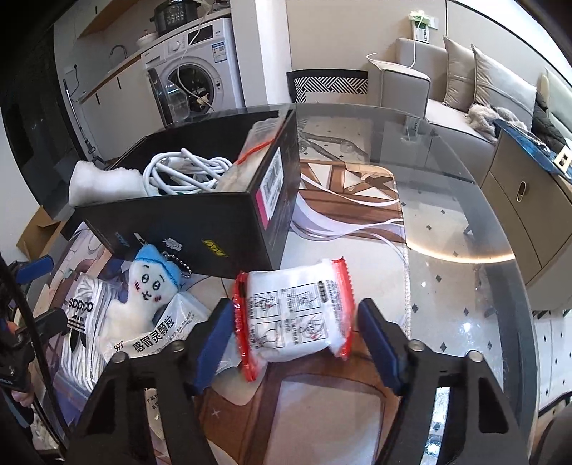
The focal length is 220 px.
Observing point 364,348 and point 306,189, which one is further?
point 306,189

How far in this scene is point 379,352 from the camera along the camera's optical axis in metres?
0.080

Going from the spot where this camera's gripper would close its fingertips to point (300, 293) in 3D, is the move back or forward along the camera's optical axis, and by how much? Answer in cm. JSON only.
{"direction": "back", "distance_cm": 1.9}

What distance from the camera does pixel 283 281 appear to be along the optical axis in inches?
4.56

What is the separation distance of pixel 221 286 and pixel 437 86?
5.006 feet

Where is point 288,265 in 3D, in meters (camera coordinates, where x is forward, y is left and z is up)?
(0.151, 0.006, -0.012)

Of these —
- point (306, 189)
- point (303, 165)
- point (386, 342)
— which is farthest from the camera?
point (303, 165)

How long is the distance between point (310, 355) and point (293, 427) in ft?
0.143

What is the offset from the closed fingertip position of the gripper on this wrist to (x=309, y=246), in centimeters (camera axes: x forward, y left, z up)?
(3.1, -0.8, 3.8)

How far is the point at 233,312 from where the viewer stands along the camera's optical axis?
0.110 m

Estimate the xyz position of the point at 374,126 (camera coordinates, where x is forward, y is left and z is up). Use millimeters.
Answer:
(352, -149, 231)

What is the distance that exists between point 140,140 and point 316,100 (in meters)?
1.478

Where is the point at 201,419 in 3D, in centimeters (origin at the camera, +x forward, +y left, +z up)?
(8.8, 5.5, -9.8)

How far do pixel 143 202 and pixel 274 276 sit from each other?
85 millimetres

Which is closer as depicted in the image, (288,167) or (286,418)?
(286,418)

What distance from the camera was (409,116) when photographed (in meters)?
0.362

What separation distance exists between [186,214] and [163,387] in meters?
0.081

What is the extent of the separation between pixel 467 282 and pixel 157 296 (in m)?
0.221

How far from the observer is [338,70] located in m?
1.079

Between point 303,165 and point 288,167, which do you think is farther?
point 303,165

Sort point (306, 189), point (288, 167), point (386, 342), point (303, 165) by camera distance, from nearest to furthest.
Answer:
point (386, 342)
point (288, 167)
point (306, 189)
point (303, 165)

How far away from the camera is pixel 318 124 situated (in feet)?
1.192

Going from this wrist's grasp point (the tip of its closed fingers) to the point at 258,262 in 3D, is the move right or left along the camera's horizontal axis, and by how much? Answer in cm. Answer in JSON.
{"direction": "left", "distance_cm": 2.3}

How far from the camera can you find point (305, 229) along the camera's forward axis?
17.0 cm

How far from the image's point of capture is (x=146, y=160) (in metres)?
0.188

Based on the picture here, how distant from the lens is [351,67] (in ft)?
3.449

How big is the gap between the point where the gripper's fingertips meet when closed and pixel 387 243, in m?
0.083
